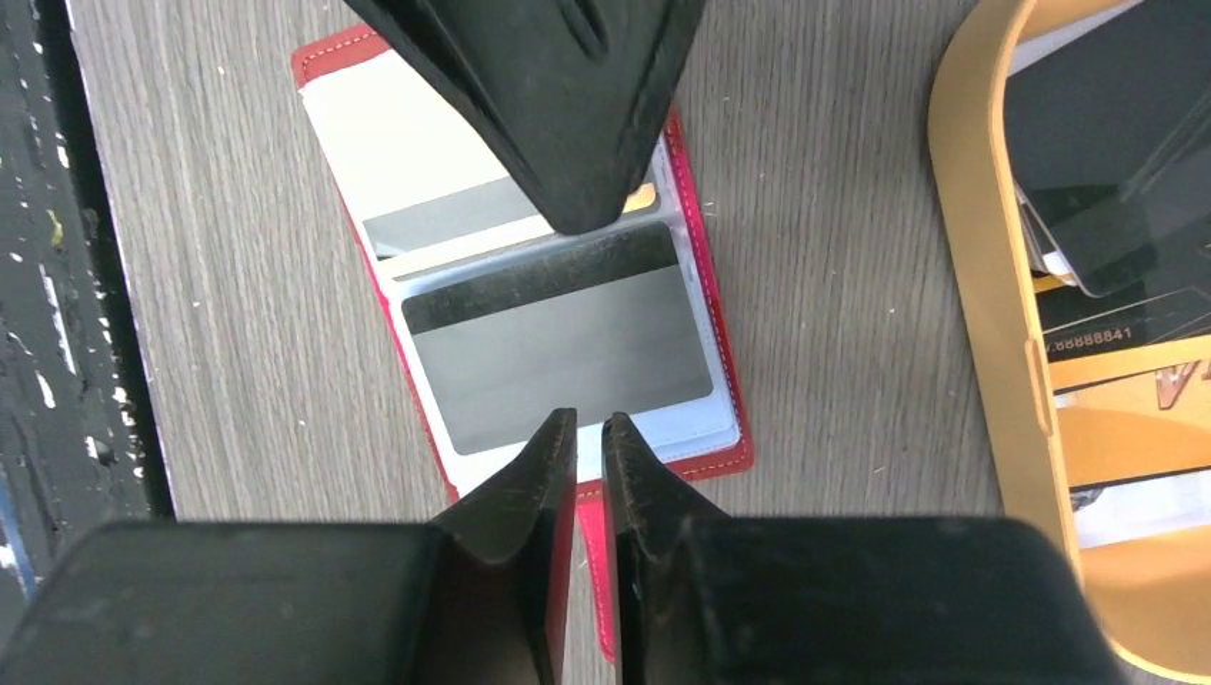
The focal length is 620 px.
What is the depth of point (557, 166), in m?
0.10
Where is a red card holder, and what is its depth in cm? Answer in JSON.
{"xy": [354, 46], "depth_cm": 17.3}
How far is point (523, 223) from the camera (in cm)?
17.8
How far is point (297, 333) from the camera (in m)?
0.21
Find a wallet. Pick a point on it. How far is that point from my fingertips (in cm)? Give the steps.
Where the fingertips would meet: at (585, 425), depth ≈ 14.9 cm
Wallet: at (544, 320), depth ≈ 18.5 cm
Forward = object depth - fingertip depth = 18.5 - 14.9 = 3.6 cm
Right of the fingertips ≈ -1.3 cm
Down from the fingertips ≈ -2.7 cm
Total distance = sqrt(forward^2 + right^2 + down^2) = sqrt(3.6^2 + (-1.3)^2 + (-2.7)^2) = 4.7 cm
